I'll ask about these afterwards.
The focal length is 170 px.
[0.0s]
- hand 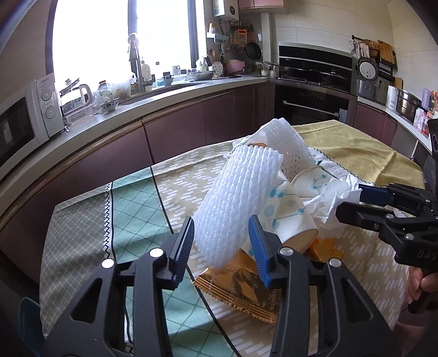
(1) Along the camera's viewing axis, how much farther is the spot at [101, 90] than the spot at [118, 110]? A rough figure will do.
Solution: About 242 millimeters
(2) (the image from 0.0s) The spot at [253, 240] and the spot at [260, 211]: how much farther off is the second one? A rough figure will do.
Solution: About 36 millimeters
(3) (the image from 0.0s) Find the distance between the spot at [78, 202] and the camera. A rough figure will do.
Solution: About 236 millimeters
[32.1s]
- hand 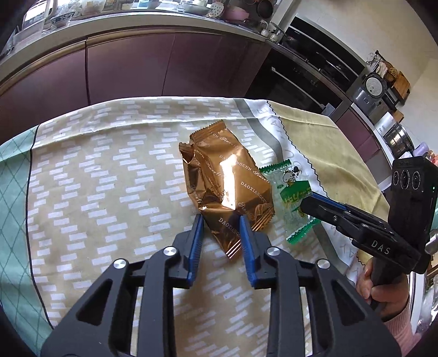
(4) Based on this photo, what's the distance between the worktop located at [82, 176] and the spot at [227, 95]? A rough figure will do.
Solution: About 1453 millimeters
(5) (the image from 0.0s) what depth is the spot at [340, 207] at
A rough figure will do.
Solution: About 121 millimeters
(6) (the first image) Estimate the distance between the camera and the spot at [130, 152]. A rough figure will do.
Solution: About 532 millimeters
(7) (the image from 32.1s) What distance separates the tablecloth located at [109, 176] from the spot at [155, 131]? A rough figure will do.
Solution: About 67 millimeters
